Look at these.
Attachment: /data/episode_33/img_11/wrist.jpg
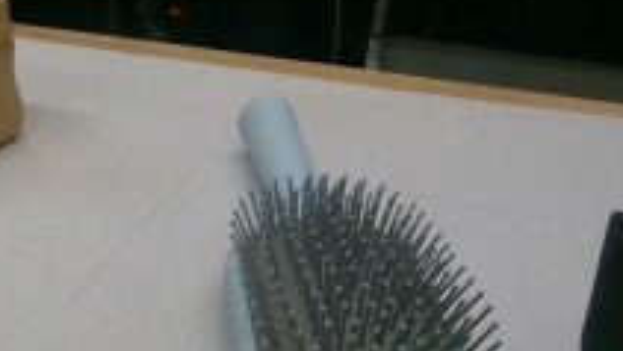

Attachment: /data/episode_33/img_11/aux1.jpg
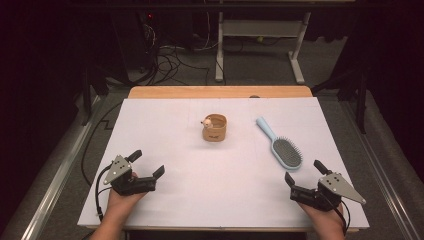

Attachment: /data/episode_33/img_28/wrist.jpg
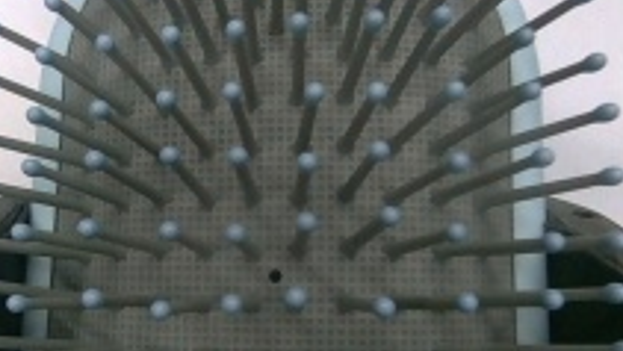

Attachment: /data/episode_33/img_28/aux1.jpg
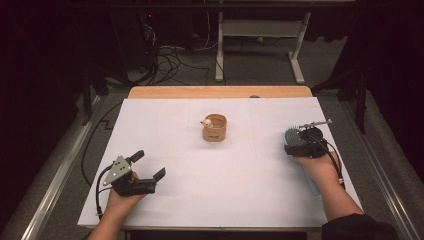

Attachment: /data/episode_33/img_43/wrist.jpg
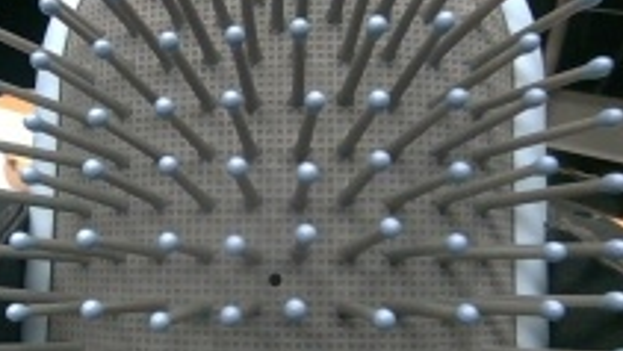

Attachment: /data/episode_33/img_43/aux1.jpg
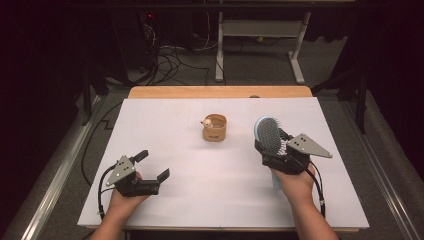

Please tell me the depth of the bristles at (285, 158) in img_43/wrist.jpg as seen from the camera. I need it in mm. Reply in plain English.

The depth is 84 millimeters.

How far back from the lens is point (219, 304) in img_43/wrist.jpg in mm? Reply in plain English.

82 millimeters from the camera.

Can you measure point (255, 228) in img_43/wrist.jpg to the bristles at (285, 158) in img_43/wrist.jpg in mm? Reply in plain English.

They're about 10 millimeters apart.

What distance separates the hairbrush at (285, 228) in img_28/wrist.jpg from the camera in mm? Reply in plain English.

It's 82 millimeters away.

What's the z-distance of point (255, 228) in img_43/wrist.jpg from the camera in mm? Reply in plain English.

Looks like 83 millimeters.

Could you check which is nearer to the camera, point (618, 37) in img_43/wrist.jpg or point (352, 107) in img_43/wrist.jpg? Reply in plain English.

Closer: point (352, 107) in img_43/wrist.jpg

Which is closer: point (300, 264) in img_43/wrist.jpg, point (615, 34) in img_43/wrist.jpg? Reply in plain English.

That would be point (300, 264) in img_43/wrist.jpg.

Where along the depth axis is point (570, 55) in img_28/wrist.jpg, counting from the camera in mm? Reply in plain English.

Somewhere near 166 millimeters.

